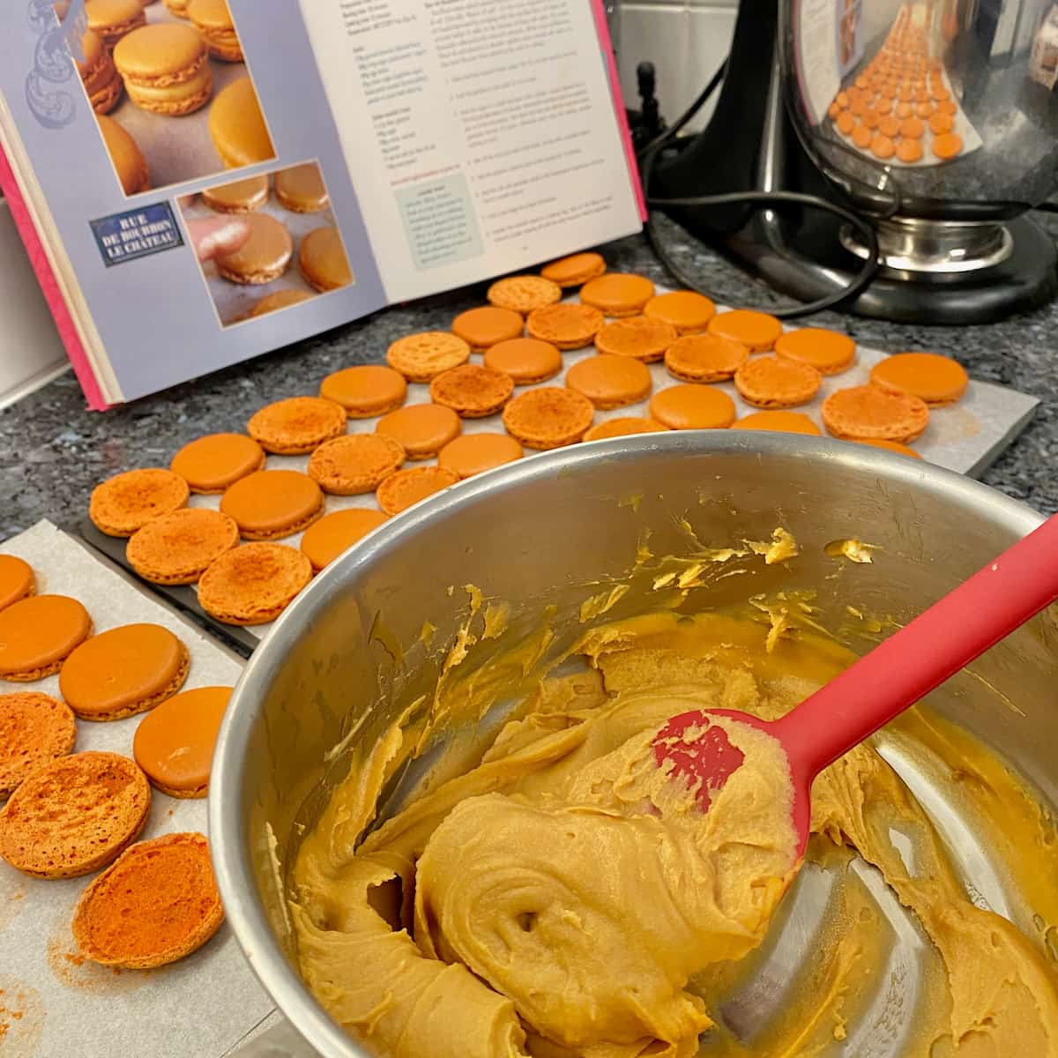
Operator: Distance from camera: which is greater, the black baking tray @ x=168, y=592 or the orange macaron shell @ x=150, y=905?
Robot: The black baking tray.
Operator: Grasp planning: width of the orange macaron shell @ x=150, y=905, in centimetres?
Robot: 4.8 cm.
